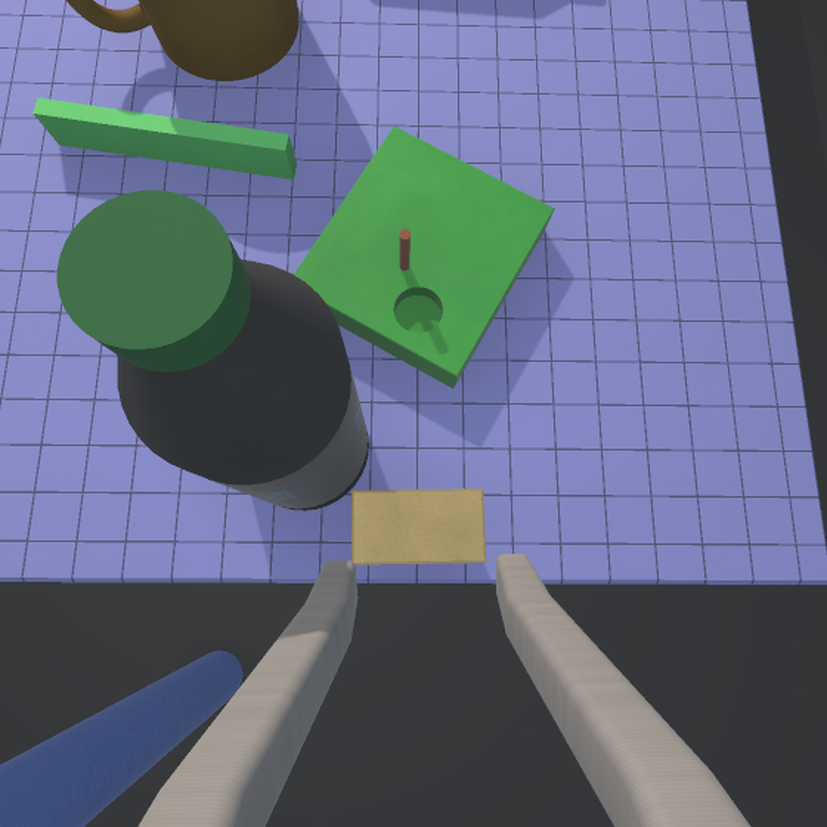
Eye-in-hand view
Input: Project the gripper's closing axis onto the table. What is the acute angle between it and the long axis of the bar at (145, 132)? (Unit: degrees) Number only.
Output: 11
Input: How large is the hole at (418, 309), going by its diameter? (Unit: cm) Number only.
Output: 2.3
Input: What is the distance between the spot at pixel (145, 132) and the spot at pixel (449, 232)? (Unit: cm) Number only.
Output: 15.6
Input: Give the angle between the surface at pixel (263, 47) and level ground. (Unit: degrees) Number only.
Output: 88
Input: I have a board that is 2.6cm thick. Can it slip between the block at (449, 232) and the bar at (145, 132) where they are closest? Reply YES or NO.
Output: YES
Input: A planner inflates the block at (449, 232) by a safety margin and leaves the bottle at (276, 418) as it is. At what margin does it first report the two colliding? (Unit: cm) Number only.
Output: 2.9
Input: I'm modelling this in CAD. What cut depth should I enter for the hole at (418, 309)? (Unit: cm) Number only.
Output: 0.9
